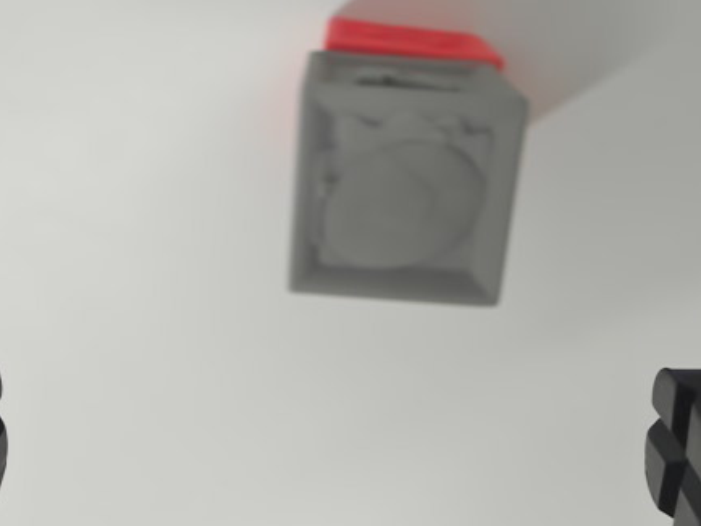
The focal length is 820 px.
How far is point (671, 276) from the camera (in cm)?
31.8
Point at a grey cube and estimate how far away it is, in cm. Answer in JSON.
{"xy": [407, 181], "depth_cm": 19.7}
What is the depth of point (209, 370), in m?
0.33
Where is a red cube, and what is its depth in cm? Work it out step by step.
Location: (415, 41)
Endpoints: (326, 32), (496, 52)
Span in pixels = sqrt((496 - 326)^2 + (52 - 32)^2) = 171 px
Real span: about 5.5 cm
Distance from the camera = focal length * real span / span in pixels = 820 * 5.5 / 171 = 26.4 cm
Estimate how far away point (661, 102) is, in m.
0.30
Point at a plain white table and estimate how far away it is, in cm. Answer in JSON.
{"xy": [26, 23], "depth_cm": 29.0}
